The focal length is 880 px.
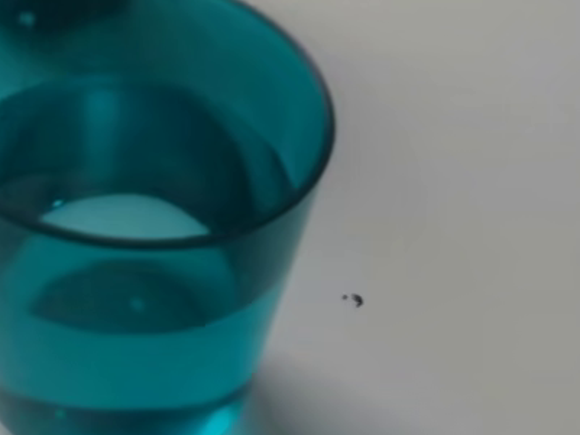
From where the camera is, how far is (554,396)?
0.846 ft

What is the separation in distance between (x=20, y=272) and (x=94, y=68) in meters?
0.066

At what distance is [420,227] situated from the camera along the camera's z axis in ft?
0.946

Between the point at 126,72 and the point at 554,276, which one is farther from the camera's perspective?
the point at 554,276

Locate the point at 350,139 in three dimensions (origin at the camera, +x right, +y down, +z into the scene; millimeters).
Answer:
(21, -27, 307)

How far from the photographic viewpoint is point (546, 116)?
334mm

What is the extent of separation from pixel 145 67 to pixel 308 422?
0.105 meters

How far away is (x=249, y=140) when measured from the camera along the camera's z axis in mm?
203

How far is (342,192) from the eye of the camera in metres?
0.291

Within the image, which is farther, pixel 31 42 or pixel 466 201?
pixel 466 201

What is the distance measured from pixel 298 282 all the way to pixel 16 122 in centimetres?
10.4

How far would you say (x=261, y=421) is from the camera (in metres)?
0.235

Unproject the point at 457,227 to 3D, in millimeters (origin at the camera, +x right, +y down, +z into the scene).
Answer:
(56, 3, 292)

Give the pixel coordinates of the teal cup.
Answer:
[117,213]

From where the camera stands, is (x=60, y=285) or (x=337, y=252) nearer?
(x=60, y=285)

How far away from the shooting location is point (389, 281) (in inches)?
10.71

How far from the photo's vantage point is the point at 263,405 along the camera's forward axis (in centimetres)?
23.8

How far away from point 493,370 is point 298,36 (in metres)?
0.148
